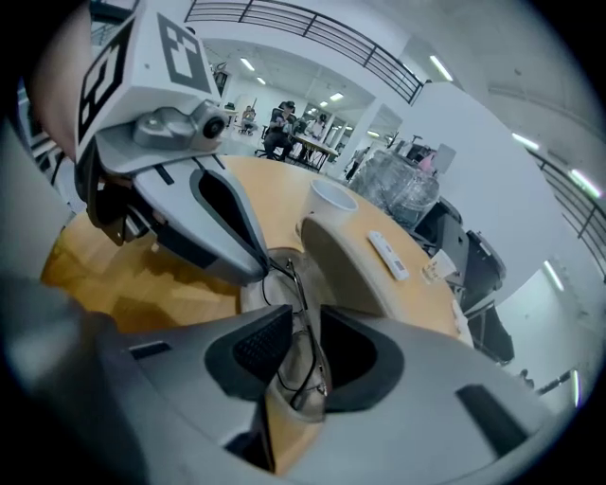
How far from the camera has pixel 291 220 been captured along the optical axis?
0.253 meters

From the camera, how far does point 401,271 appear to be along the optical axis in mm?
266

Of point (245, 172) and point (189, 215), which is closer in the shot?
point (189, 215)

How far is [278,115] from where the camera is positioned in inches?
80.96

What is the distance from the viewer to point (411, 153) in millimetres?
1021

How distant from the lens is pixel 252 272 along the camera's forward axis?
0.316 feet

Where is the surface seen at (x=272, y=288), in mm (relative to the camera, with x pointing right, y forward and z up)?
(-35, 145, -54)

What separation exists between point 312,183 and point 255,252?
12.4 centimetres

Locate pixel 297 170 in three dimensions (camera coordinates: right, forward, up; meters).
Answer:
(-0.025, 0.474, 0.235)

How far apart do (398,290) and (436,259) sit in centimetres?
19.5

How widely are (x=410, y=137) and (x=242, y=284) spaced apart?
3829 millimetres

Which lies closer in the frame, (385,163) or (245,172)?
(245,172)

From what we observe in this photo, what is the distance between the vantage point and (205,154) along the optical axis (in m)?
0.094

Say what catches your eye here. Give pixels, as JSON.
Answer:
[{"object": "glasses", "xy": [301, 366]}]

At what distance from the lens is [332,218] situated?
0.177m

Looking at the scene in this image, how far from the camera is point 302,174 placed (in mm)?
465

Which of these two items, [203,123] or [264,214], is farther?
[264,214]

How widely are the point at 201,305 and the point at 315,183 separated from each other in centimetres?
19.5
